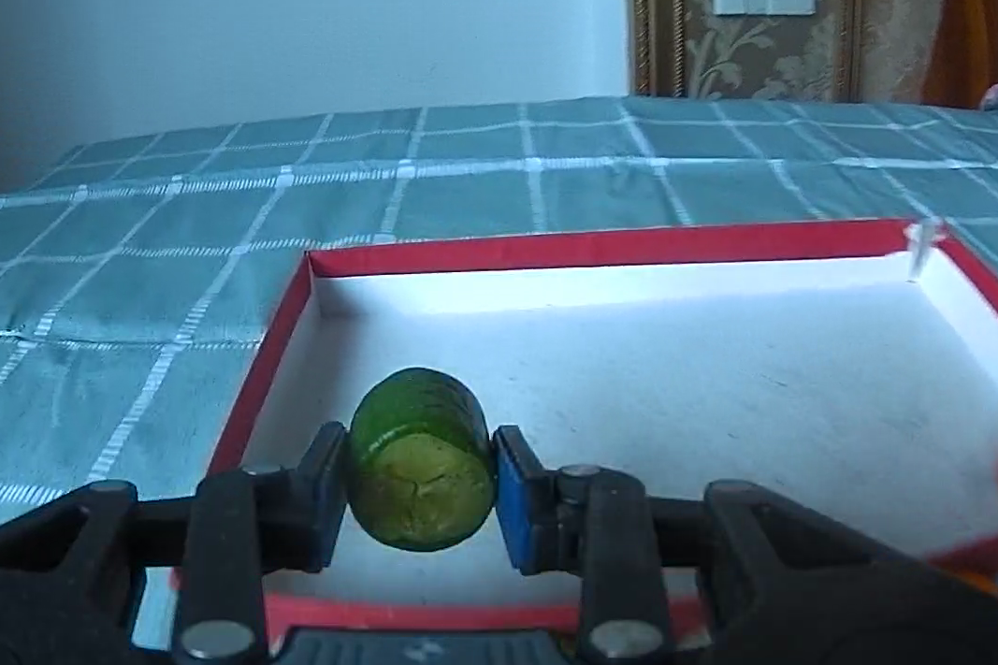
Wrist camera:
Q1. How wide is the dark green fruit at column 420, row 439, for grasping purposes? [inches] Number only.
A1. 1.0

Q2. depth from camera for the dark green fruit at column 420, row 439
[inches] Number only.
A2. 4.8

